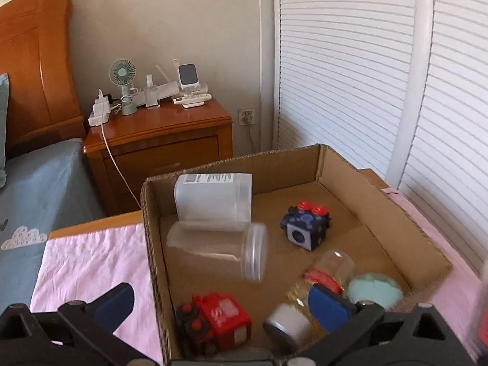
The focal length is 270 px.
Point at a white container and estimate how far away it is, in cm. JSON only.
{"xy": [221, 199], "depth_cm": 28.8}
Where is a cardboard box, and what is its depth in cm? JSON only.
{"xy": [371, 228], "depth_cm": 29.3}
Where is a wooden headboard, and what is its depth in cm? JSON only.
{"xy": [22, 39], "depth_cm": 60.5}
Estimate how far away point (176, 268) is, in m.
0.283
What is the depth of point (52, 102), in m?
0.757
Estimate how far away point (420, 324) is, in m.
0.073
